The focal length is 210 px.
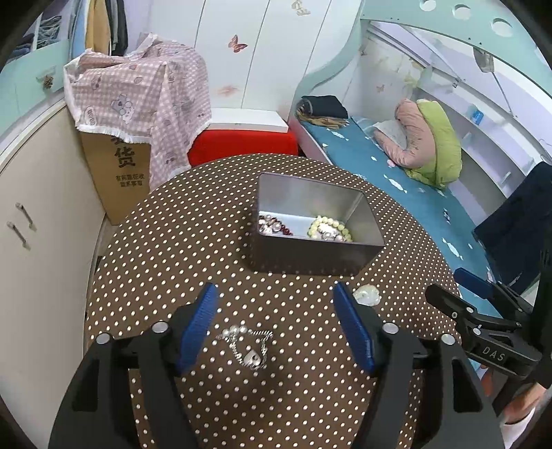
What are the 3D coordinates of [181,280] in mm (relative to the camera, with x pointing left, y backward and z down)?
(105, -213, 54)

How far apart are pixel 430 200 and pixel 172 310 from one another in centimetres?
147.7

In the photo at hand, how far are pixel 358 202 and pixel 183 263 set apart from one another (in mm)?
242

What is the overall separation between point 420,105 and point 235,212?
64.58 inches

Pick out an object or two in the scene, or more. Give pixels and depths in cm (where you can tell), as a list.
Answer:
- heart pendant (247,347): 18.6 cm
- pale green bead bracelet (331,230)
- cupboard (41,242)
- cloth-covered cardboard box (131,114): 55.4 cm
- polka-dot table (173,249): 23.4 cm
- red stool (242,145): 127.1 cm

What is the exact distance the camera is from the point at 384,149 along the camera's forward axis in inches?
53.85

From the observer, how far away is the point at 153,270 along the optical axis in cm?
21.0

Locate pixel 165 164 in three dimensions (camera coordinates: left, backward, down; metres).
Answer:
(0.445, -0.740, -0.268)

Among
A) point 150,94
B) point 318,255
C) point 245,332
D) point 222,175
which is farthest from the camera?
point 150,94

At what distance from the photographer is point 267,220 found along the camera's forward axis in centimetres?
28.7

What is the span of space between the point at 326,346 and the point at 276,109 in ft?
5.52

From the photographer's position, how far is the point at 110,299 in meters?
0.17

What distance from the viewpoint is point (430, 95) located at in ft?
4.17

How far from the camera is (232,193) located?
317 millimetres

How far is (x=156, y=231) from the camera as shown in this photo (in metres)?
0.24

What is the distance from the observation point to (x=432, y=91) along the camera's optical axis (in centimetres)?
124.6

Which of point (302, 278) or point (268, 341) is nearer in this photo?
point (268, 341)

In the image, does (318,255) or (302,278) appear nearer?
(318,255)
